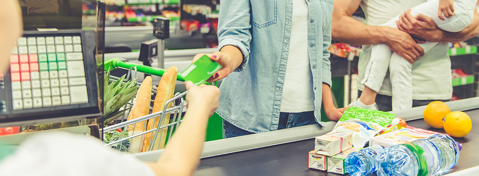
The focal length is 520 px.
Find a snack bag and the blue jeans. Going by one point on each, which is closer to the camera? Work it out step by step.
Snack bag: pixel (362, 124), depth ≈ 193.2 cm
Blue jeans: pixel (282, 124), depth ≈ 246.1 cm
Comparison: 193.2 < 246.1
Closer to the camera: snack bag
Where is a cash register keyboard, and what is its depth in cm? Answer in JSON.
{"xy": [47, 72], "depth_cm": 142.1}
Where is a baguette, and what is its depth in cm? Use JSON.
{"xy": [159, 106], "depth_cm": 189.6}
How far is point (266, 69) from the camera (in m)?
2.341
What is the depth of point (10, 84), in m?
1.377
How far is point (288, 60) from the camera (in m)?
2.390
